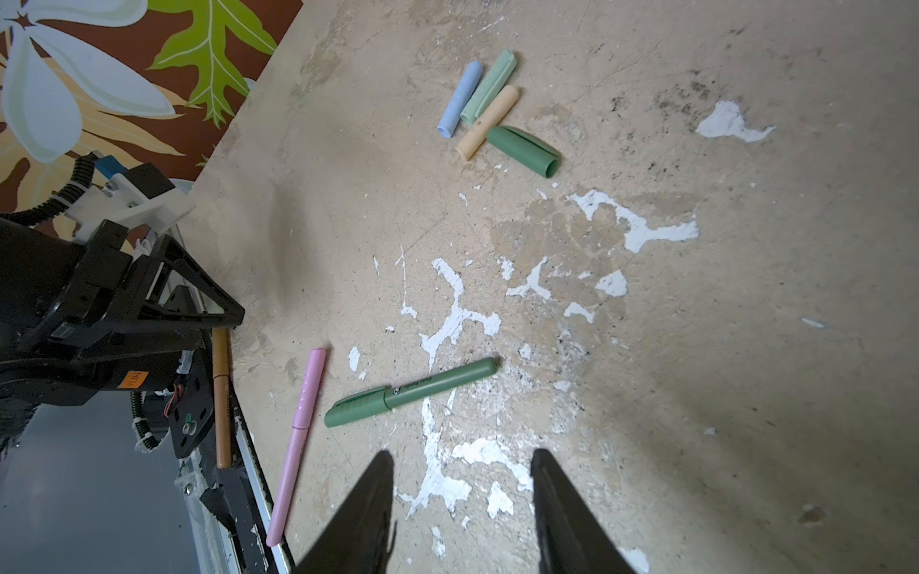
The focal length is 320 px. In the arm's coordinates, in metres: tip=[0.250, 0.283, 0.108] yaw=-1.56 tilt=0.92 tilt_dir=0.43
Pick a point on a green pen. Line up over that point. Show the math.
Green pen: at (381, 399)
Going straight down, the gripper lands at: (539, 441)
Gap right in the picture ≈ -0.102 m
Gap up in the picture ≈ 0.022 m
Picture right, in the arm's axes = (cos(yaw), sin(yaw)) = (cos(-1.56), sin(-1.56)) = (0.011, -1.000)
Picture up, in the arm's axes = (-sin(yaw), cos(yaw)) = (1.000, 0.011)
Move = gap right * picture right + gap up * picture up = -0.102 * (0.011, -1.000) + 0.022 * (1.000, 0.011) = (0.021, 0.102) m
Target = tip + move = (0.250, 0.283) + (0.021, 0.102) = (0.271, 0.385) m
Distance to move = sqrt(0.021^2 + 0.102^2) = 0.104 m
Lined up before moving (within 0.02 m)? 0.104 >= 0.02, so no
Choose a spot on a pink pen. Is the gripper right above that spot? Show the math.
Pink pen: at (317, 355)
Going straight down, the gripper lands at: (539, 441)
Gap right in the picture ≈ -0.171 m
Gap up in the picture ≈ 0.055 m
Picture right, in the arm's axes = (cos(yaw), sin(yaw)) = (cos(-1.56), sin(-1.56)) = (0.011, -1.000)
Picture up, in the arm's axes = (-sin(yaw), cos(yaw)) = (1.000, 0.011)
Move = gap right * picture right + gap up * picture up = -0.171 * (0.011, -1.000) + 0.055 * (1.000, 0.011) = (0.053, 0.172) m
Target = tip + move = (0.250, 0.283) + (0.053, 0.172) = (0.303, 0.455) m
Distance to move = sqrt(0.053^2 + 0.172^2) = 0.180 m
Lined up (within 0.02 m)? 0.180 >= 0.02, so no
